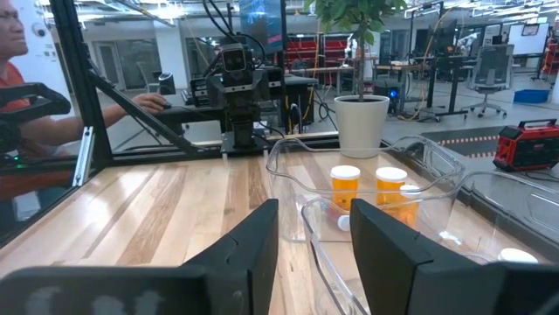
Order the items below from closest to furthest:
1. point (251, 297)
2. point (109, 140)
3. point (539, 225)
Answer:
point (251, 297), point (539, 225), point (109, 140)

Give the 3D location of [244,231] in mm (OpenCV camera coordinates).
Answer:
(-10, 19, 76)

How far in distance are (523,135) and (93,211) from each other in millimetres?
3769

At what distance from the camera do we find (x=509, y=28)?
164.21 inches

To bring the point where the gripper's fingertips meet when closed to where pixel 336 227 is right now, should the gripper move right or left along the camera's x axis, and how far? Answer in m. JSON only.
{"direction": "right", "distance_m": 0.072}

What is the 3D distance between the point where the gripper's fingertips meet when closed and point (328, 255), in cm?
27.6

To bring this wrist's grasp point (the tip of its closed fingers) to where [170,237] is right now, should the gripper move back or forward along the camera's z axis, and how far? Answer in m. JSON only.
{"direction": "forward", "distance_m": 0.292}

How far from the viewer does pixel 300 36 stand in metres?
3.698

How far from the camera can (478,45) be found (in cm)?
417.4

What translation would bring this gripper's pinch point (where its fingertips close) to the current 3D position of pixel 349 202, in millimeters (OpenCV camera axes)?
(104, 54, 359)

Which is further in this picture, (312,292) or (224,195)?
(224,195)

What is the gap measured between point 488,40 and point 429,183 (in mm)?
4936

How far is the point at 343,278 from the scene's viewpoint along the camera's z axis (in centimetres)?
32.1

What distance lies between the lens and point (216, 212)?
18.17 inches

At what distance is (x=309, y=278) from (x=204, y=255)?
0.943 ft

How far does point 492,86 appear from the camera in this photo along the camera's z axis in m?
3.969

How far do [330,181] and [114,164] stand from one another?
518 millimetres

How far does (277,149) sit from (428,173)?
0.348 meters

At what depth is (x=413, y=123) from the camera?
13.453ft

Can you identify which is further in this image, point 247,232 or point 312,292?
point 312,292

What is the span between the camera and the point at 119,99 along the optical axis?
2.139 ft

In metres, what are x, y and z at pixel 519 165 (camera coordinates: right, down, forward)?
(2.593, 0.075, 3.036)

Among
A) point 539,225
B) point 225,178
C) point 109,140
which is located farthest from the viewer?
point 109,140

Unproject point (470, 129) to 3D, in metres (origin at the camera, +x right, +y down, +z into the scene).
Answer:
(2.553, -0.401, 3.770)

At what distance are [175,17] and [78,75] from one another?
3495 mm

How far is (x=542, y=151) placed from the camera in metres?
2.969

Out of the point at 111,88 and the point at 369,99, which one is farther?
the point at 369,99
